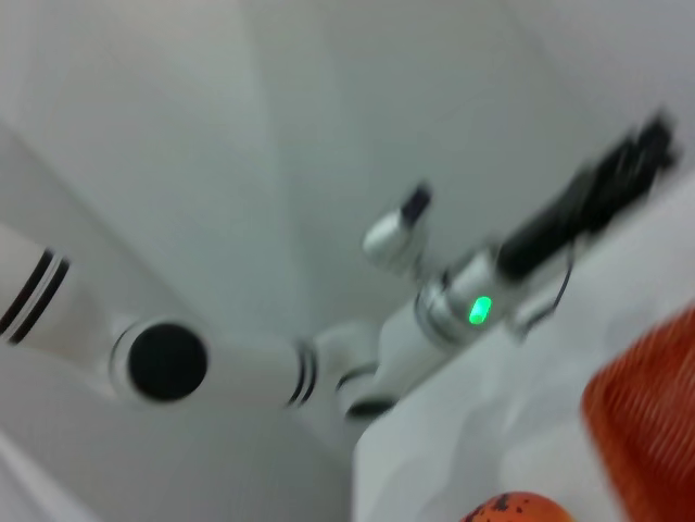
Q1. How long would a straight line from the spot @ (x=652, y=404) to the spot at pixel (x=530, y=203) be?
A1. about 54.7 cm

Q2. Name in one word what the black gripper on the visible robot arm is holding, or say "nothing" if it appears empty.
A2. Nothing

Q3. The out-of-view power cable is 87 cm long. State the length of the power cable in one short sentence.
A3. The power cable is 87 cm long.

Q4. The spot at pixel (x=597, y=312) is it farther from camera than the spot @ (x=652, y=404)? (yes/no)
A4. yes

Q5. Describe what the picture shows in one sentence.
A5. A blurry view shows a white robot arm with a black end and a glowing green light beside a white surface, with a textured red-orange object and a dark-spotted orange round object near the edges of the frame.

